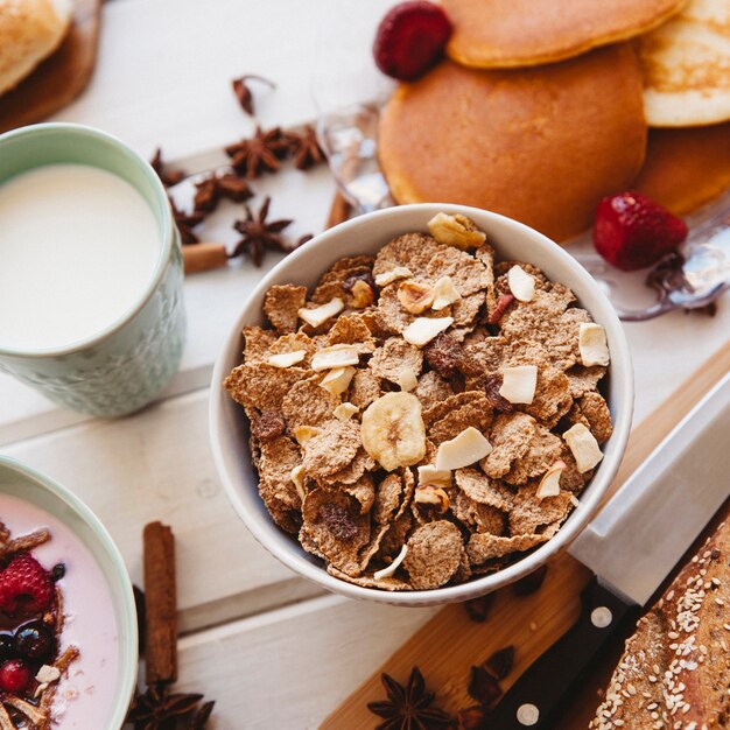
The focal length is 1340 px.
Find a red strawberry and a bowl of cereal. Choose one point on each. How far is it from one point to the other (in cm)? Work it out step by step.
Red strawberry: at (634, 231), depth ≈ 52.4 cm
Bowl of cereal: at (420, 404), depth ≈ 45.1 cm
Offset across the image ≈ 10.9 cm
Depth offset = 52.4 − 45.1 = 7.3 cm
Straight-line distance = √(offset across the image² + depth offset²) = √(10.9² + 7.3²) = 13.1 cm
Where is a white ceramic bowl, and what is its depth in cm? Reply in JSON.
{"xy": [371, 241], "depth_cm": 48.4}
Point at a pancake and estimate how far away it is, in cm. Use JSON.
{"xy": [518, 139], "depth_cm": 53.7}
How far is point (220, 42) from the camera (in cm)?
60.3
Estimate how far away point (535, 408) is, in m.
0.445
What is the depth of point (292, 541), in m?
0.456
